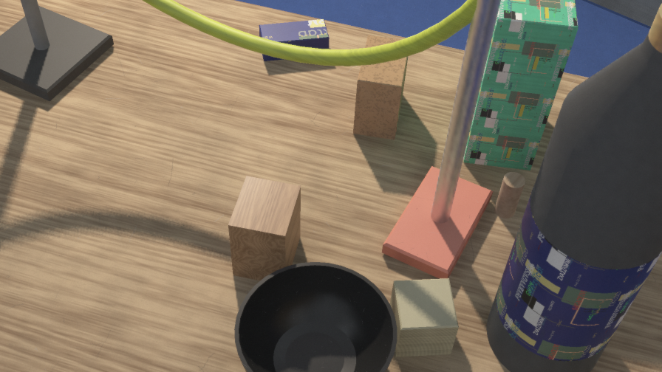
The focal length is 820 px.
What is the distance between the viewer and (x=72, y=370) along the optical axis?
608mm

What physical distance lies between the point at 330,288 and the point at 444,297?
0.087 metres

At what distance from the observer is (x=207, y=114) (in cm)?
78.5

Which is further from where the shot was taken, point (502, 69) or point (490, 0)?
point (502, 69)

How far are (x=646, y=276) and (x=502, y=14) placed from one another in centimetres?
23.0

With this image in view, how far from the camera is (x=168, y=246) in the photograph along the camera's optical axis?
683 mm

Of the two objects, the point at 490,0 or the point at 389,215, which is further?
the point at 389,215

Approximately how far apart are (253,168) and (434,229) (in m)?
0.174

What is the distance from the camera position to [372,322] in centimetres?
61.7

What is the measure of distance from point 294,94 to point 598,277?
0.393 metres

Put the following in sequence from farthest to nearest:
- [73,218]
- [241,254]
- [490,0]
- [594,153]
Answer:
[73,218] → [241,254] → [490,0] → [594,153]

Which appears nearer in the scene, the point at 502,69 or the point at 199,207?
the point at 502,69

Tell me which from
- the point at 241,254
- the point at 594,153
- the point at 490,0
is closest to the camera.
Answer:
the point at 594,153

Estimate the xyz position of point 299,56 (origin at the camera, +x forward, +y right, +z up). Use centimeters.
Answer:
(63.8, -2.4, 10.1)

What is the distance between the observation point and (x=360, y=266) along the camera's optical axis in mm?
677

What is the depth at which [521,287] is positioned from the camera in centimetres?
55.6

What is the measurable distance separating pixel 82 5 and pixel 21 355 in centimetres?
42.1

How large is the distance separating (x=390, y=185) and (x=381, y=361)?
192 mm

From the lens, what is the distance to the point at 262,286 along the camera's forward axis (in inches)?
23.99

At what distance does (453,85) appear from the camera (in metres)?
0.823

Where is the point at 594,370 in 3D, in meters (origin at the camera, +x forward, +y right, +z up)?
(0.624, 0.200, -0.140)

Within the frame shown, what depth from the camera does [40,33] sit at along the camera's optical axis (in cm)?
79.8

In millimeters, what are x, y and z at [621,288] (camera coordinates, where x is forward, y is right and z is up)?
(514, 182, -64)
